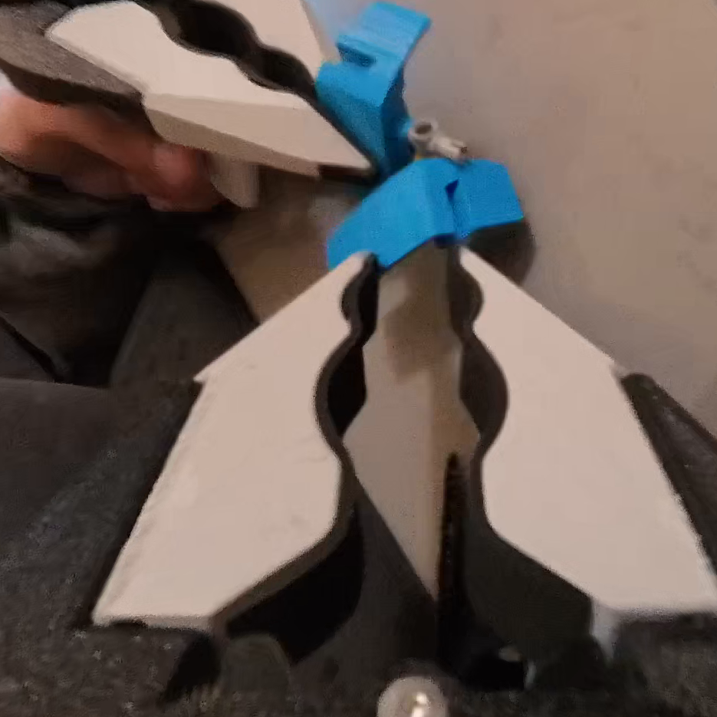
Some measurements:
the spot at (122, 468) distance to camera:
0.084 meters.
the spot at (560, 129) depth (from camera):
0.156 meters.
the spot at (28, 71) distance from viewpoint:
0.175 meters.
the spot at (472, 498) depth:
0.076 meters.
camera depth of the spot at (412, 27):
0.146 meters.
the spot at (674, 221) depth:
0.129 meters.
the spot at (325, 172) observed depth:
0.168 meters.
